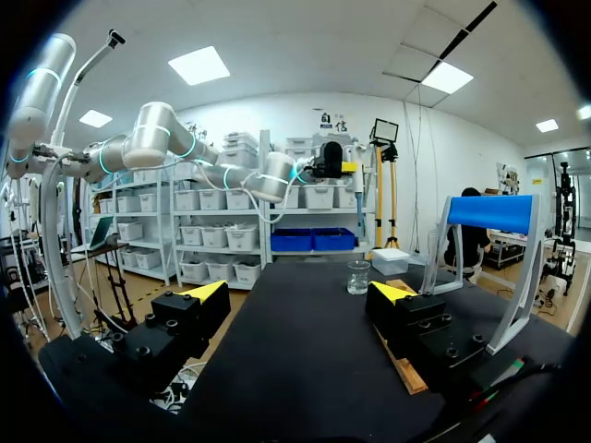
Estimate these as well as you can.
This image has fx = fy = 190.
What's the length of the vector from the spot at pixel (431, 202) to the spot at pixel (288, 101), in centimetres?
254.6 centimetres

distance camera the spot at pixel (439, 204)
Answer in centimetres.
241.6 centimetres

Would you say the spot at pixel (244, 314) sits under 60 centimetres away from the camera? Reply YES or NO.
YES

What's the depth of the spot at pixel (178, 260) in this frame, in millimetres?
2088 millimetres

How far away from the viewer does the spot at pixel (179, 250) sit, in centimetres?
217.8 centimetres

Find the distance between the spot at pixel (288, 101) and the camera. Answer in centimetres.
241.4 centimetres

